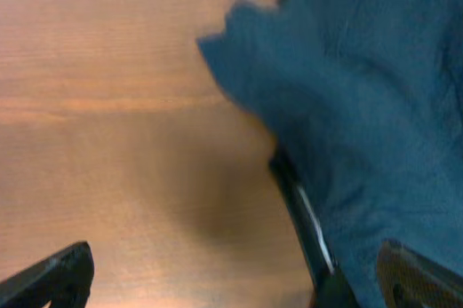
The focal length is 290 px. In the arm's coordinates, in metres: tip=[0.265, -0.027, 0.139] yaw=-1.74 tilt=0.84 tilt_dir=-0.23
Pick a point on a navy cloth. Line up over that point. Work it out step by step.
Navy cloth: pixel (375, 80)
Going straight down, the gripper lands at: (220, 275)
Error right in the picture ≈ 0.141 m
Error up in the picture ≈ 0.170 m
Picture right, in the arm's axes = (cos(yaw), sin(yaw)) = (cos(-1.74), sin(-1.74)) = (-0.168, -0.986)
Picture up, in the arm's axes = (-sin(yaw), cos(yaw)) = (0.986, -0.168)
Move = error right × picture right + error up × picture up = 0.141 × (-0.168, -0.986) + 0.170 × (0.986, -0.168) = (0.144, -0.168) m
Target = tip + move = (0.265, -0.027) + (0.144, -0.168) = (0.409, -0.195) m
Distance to move = √(0.144² + (-0.168)²) = 0.221 m
Lined up before the move (within 0.02 m)? 0.221 ≥ 0.02, so no
